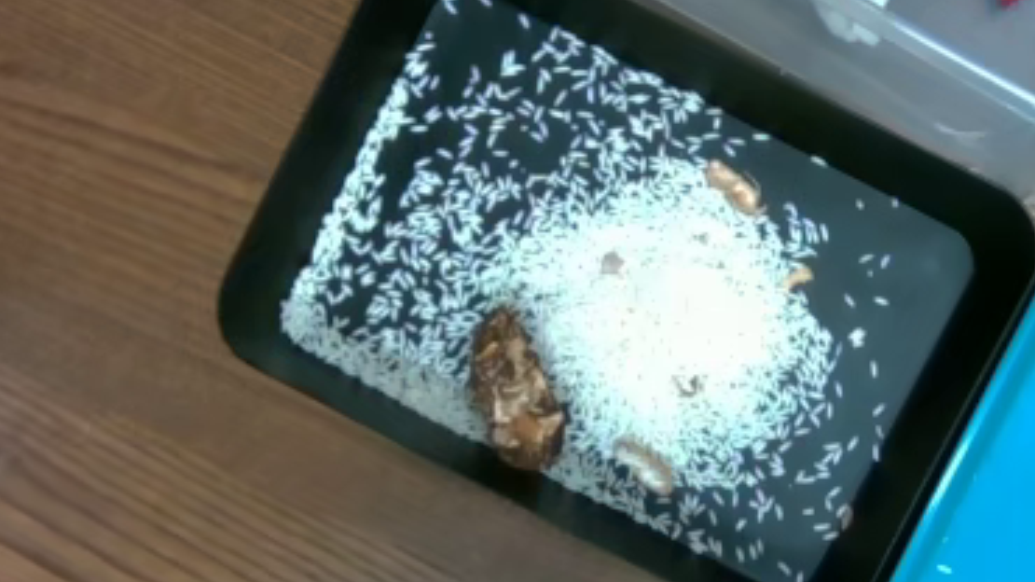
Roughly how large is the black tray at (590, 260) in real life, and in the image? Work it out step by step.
Actual size ≈ 28.5 cm
Edge pixels: (305, 118), (953, 442)
Size in the image = √((953 − 305)² + (442 − 118)²) = 724 px
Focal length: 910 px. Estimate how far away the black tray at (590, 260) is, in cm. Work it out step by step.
Depth = focal length × actual size ÷ size in the image = 910 × 28.5 ÷ 724 = 35.8 cm
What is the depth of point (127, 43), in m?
0.380
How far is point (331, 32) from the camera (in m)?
0.377
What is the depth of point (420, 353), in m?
0.379
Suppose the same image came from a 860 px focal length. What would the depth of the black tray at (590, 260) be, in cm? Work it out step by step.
Depth = focal length × actual size ÷ size in the image = 860 × 28.5 ÷ 724 = 33.9 cm
